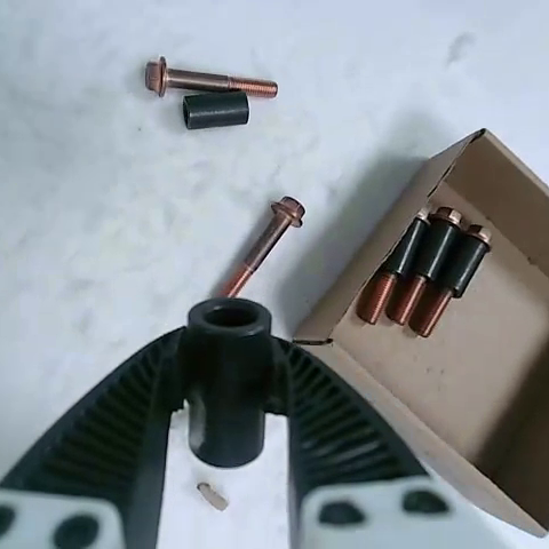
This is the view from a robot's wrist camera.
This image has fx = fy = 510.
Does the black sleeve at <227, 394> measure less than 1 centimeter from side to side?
No
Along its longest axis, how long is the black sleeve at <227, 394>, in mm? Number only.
41
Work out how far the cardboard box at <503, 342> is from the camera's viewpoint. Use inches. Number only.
12.3
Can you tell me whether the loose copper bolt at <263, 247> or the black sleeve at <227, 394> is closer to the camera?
black sleeve
